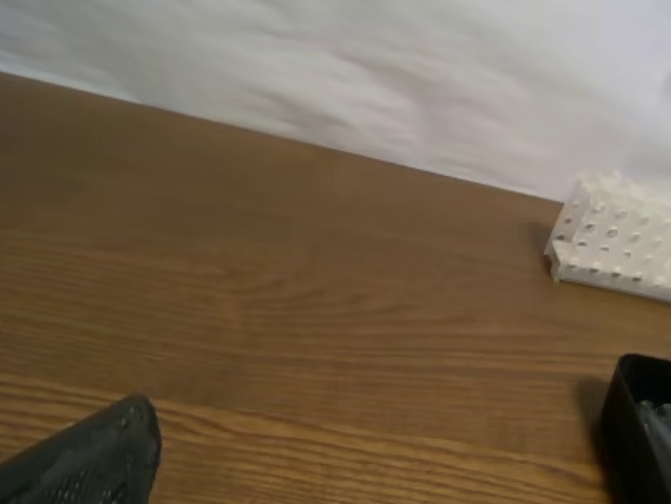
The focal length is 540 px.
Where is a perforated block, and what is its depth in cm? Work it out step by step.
Location: (651, 243)
Edges: (644, 294), (667, 191)
Apparent span = √((667 − 644)² + (294 − 191)²) = 106 px
Real span ≈ 9.8 cm
Distance = focal length × real span ÷ apparent span = 540 × 9.8 ÷ 106 = 49.9 cm
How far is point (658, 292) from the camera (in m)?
0.512
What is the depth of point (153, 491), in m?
0.248
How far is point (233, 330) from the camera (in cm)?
34.7
